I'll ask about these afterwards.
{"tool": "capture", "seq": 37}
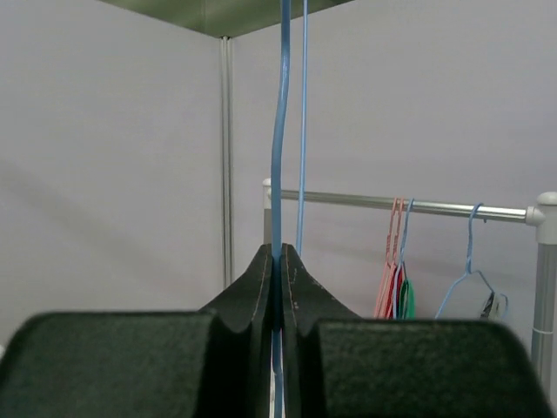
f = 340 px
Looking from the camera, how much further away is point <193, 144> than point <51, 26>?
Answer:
About 30.2 cm
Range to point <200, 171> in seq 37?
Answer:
About 105.4 cm
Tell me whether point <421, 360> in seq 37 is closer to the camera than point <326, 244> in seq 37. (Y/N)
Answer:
Y
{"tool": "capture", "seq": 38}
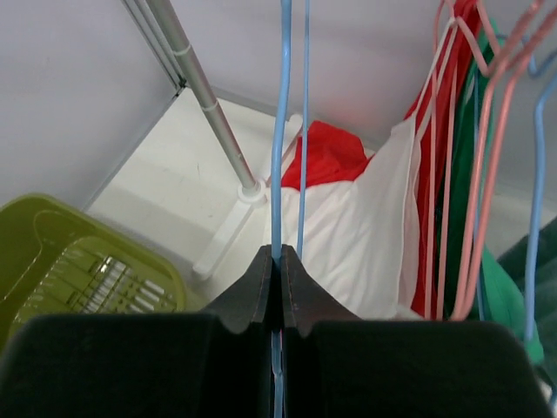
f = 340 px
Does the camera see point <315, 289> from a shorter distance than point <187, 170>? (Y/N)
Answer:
Y
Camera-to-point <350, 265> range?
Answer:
About 45.9 cm
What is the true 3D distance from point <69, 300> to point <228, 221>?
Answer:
About 32.1 cm
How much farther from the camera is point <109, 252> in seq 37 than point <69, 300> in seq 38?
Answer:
26.0 cm
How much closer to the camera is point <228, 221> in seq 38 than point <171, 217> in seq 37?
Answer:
37.6 cm
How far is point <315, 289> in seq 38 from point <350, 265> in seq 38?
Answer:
About 37.8 cm
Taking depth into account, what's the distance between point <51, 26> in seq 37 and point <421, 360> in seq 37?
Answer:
About 94.9 cm
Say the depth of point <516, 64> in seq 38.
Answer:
About 18.9 cm
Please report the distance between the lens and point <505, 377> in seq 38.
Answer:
About 3.0 cm
